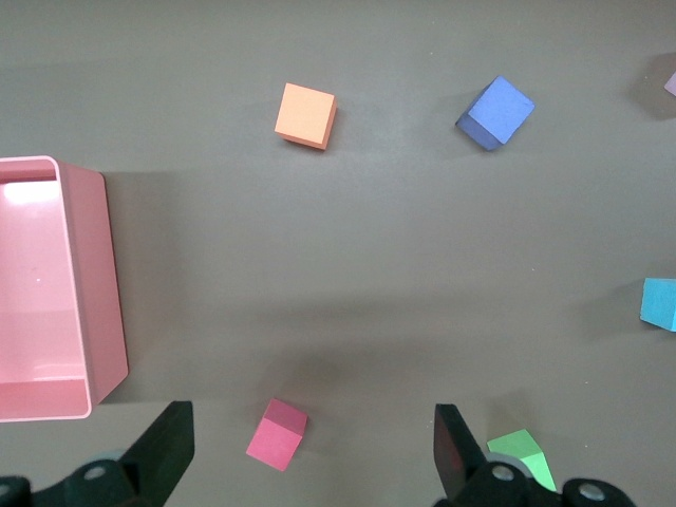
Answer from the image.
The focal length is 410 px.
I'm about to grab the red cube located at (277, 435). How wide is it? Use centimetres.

6.0 cm

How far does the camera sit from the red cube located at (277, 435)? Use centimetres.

54.0 cm

